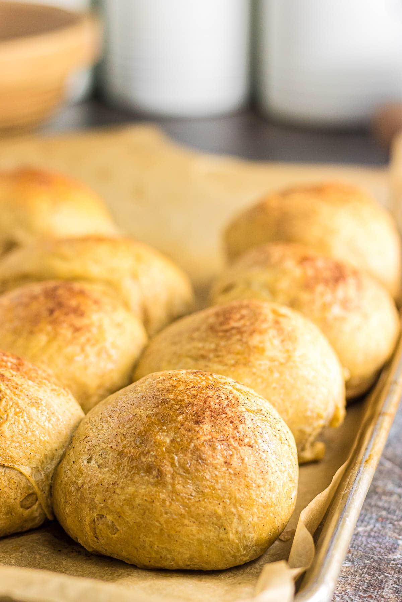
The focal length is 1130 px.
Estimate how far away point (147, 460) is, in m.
0.355
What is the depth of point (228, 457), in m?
0.357
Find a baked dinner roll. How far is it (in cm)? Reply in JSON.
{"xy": [179, 473], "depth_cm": 35.3}
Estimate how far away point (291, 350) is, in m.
0.419
